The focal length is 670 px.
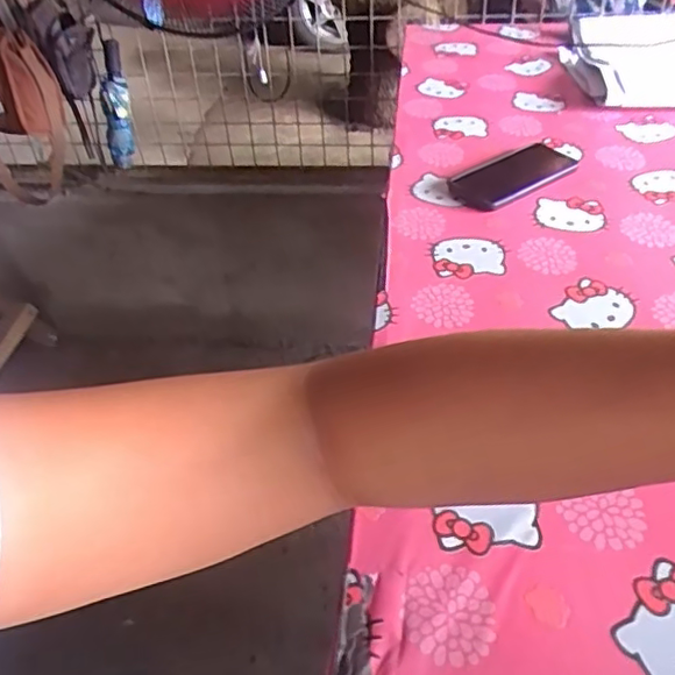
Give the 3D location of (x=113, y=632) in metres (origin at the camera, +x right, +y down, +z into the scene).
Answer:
(-0.414, 0.545, 1.238)

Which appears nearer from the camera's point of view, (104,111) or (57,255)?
(104,111)

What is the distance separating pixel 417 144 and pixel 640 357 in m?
0.78

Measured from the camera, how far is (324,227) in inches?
64.80

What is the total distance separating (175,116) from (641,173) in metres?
1.11

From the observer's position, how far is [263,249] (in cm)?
170.4

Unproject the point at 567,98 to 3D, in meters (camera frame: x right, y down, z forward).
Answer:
(0.352, -0.366, 1.026)

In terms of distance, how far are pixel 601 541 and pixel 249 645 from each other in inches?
36.54

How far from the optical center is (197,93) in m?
1.50

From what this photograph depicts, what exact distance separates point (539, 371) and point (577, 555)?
0.971 feet

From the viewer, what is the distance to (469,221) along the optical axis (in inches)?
30.83

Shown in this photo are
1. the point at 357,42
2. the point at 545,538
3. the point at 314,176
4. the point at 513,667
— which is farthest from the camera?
the point at 314,176

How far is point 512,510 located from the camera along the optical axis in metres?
0.49

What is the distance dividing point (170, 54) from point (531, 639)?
1342 millimetres

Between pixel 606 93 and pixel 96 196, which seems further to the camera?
pixel 96 196

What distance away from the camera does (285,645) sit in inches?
48.15

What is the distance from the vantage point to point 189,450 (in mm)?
254

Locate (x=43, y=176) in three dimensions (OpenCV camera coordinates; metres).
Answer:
(-0.699, -0.384, 1.594)

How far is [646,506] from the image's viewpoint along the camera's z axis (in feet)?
1.63

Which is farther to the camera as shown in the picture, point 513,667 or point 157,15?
point 157,15

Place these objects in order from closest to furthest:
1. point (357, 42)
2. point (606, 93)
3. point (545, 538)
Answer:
point (545, 538) → point (606, 93) → point (357, 42)

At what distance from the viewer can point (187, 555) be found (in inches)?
10.41

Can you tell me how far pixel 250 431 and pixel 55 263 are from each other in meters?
1.62
